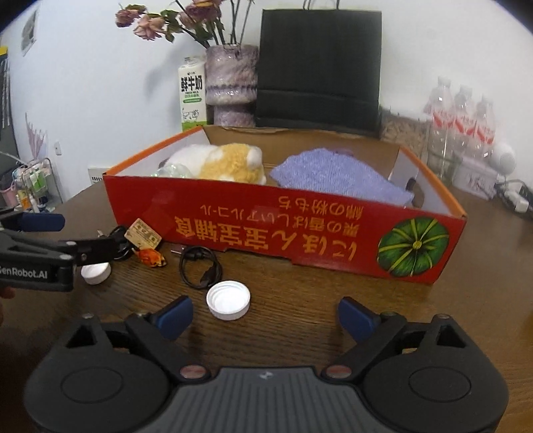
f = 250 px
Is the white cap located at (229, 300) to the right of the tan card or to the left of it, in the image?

Right.

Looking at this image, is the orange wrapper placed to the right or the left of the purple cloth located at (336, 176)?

Left.

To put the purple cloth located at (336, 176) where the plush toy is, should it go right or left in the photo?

Left.

